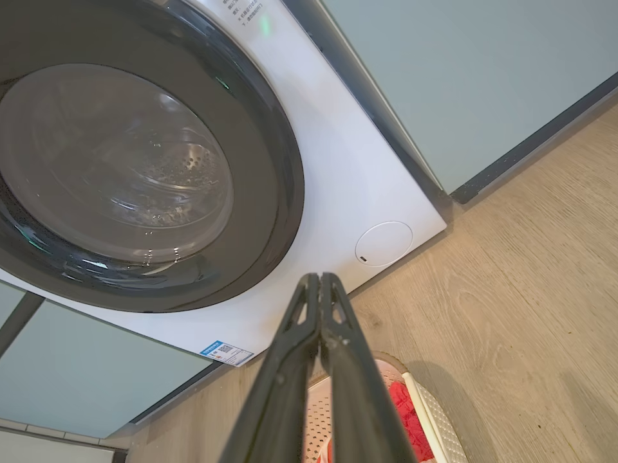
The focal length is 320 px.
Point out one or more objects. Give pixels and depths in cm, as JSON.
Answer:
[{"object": "basket", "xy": [420, 402], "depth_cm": 34.7}]

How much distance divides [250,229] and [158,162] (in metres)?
0.159

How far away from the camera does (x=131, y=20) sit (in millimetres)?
299

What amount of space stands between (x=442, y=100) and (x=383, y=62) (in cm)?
10.8

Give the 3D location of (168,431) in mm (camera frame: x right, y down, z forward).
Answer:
(-402, 572, 898)

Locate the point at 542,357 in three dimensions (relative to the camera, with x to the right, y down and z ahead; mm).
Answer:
(312, 169, 409)

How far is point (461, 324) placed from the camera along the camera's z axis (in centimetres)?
50.3

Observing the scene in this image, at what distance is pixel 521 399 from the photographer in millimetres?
402

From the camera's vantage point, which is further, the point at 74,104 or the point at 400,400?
the point at 400,400

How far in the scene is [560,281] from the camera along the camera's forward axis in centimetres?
43.8

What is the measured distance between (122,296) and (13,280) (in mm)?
175

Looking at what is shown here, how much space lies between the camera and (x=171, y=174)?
46.0 centimetres

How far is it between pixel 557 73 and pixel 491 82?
0.110 metres

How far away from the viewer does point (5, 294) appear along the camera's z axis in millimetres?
529

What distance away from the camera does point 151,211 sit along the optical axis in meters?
0.494

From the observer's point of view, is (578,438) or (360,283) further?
(360,283)

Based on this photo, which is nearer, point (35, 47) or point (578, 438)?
point (35, 47)

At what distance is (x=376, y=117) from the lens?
0.440m
